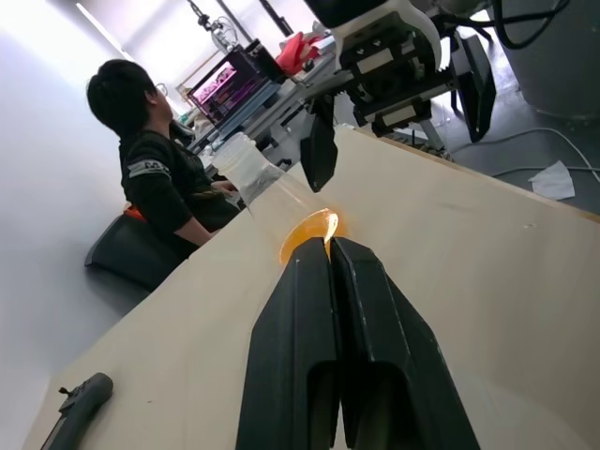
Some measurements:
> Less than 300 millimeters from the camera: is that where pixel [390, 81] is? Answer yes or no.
Yes.
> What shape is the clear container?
The clear container is roughly cylindrical.
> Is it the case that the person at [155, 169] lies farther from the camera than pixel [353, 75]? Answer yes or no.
Yes.
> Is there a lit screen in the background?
Yes, there is
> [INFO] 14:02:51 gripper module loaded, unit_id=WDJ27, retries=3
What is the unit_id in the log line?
The unit_id is WDJ27.
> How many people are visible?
Just one
